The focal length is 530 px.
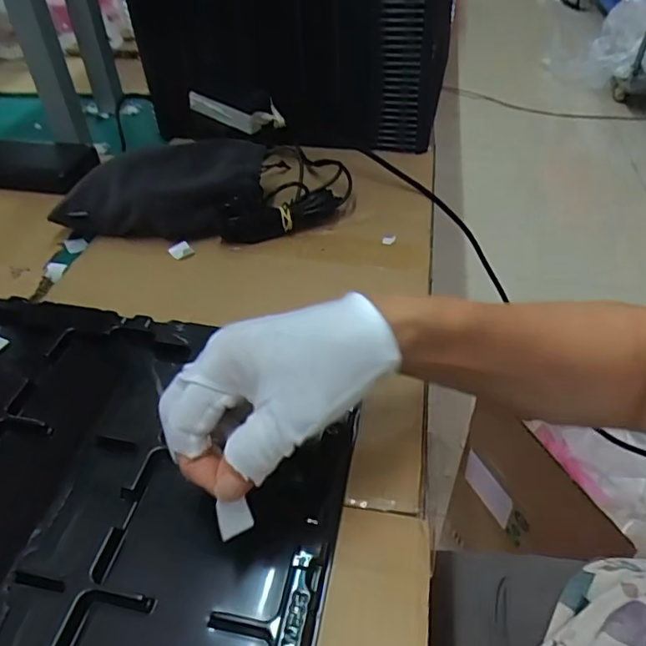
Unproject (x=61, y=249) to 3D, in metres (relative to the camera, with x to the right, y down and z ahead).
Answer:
(-0.249, -0.070, 0.507)

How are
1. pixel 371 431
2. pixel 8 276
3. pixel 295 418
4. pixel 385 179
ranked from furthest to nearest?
pixel 385 179 → pixel 8 276 → pixel 371 431 → pixel 295 418

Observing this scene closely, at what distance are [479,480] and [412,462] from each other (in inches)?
21.56

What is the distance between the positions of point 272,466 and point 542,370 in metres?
0.172

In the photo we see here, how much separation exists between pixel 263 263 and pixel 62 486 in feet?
0.794

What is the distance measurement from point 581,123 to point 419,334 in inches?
90.83

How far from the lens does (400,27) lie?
2.326ft

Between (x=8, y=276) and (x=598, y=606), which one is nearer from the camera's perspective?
(x=598, y=606)

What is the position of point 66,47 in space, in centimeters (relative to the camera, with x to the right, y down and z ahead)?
(-33.8, -36.3, 70.3)

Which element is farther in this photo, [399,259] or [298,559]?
[399,259]

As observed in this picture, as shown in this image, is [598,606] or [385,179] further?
[385,179]

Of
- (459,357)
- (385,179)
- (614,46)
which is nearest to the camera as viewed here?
(459,357)

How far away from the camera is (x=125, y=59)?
34.77 inches

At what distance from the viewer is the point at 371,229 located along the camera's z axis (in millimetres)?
505

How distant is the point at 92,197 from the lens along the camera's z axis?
482 millimetres

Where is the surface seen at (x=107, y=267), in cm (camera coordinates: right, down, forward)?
(-19.4, -5.0, 48.1)

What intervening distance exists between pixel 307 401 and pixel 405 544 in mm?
108

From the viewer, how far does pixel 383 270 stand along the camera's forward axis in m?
0.462

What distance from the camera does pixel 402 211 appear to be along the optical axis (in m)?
0.526

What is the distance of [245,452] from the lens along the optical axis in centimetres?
25.4

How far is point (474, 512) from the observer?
86.5cm

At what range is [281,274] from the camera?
474mm

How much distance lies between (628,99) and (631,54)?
186mm
